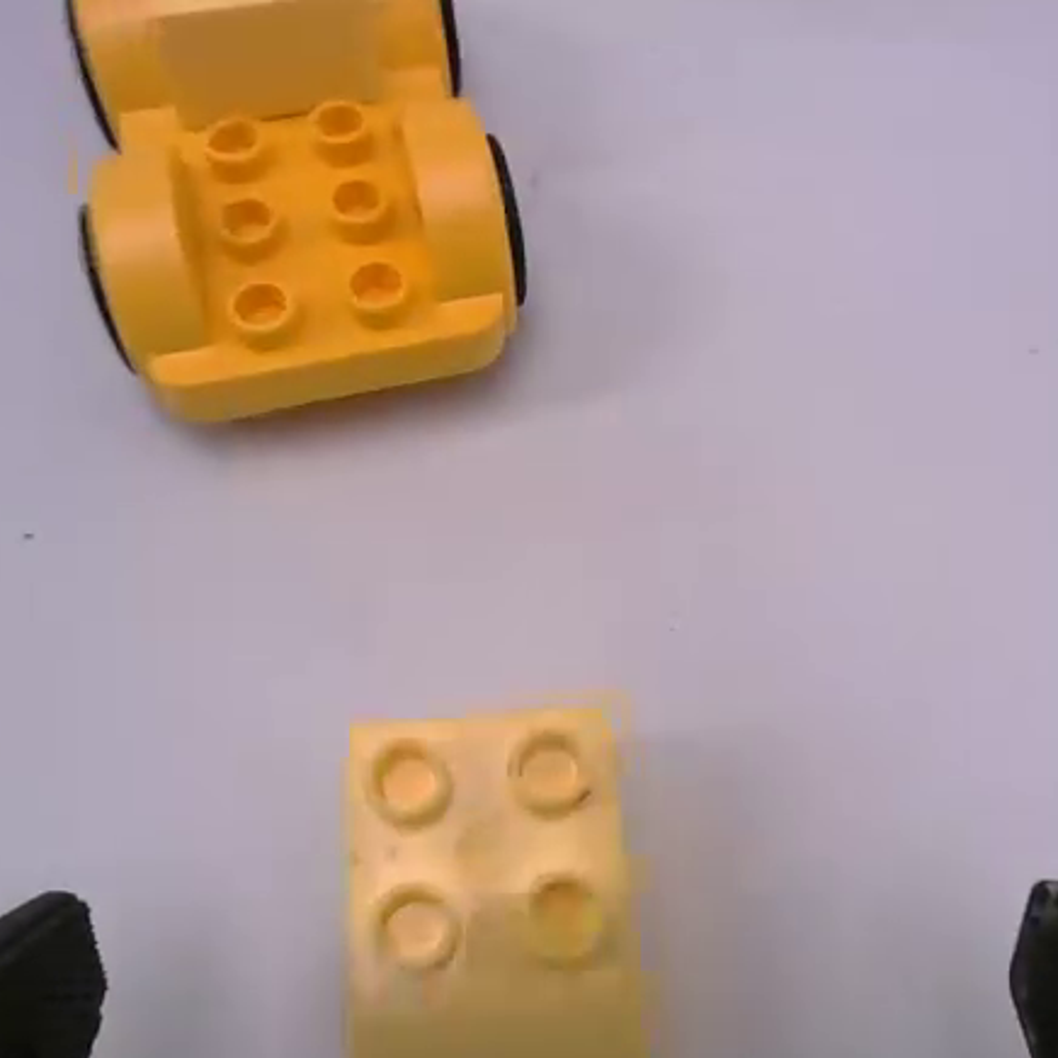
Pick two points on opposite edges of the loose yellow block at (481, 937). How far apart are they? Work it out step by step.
Physical size ≈ 3.1 cm
Edge pixels: (346, 949), (634, 924)
Size in pixels = sqrt((634 - 346)^2 + (949 - 924)^2) = 289 px
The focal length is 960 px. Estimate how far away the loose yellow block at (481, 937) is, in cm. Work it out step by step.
Distance from the camera = focal length * physical size / size in pixels = 960 * 3.1 / 289 = 10.3 cm
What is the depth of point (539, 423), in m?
0.152
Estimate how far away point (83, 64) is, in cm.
15.0
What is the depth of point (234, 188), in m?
0.141
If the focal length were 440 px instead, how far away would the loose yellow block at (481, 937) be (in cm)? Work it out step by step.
Distance from the camera = focal length * physical size / size in pixels = 440 * 3.1 / 289 = 4.7 cm
